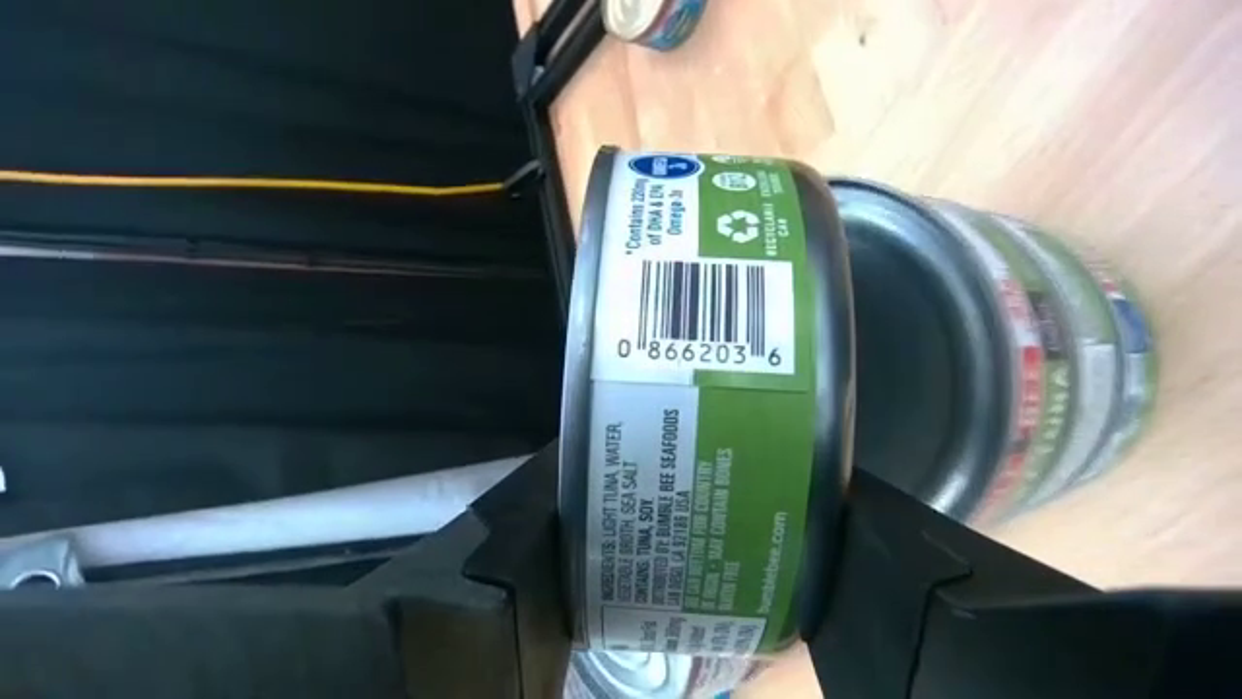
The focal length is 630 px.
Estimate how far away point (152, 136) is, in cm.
130.6
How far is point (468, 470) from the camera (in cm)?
132.4
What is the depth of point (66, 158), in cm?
123.6
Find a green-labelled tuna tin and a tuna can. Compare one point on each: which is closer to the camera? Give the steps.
Green-labelled tuna tin: pixel (709, 346), depth ~ 7.2 cm
Tuna can: pixel (662, 32), depth ~ 50.2 cm
Compare the depths: 7.2 < 50.2
Closer: green-labelled tuna tin
